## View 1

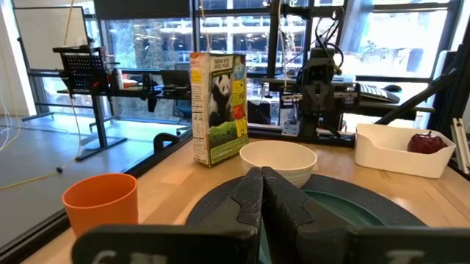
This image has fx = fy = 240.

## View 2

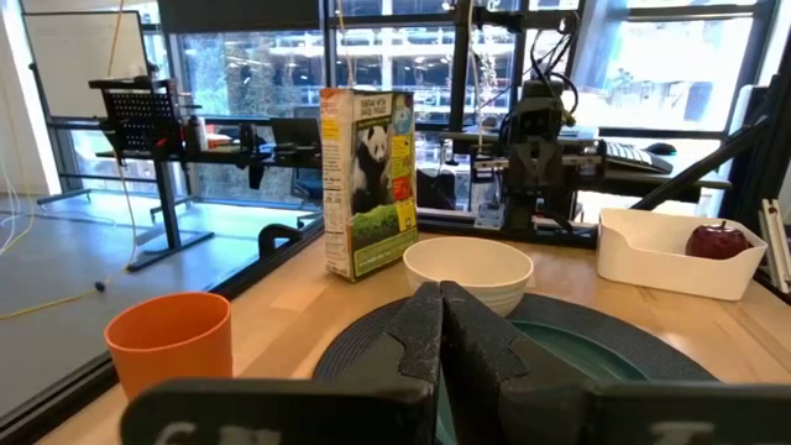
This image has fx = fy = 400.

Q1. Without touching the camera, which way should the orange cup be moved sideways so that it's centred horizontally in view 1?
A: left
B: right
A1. B

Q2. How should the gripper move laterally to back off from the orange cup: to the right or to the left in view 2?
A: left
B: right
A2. B

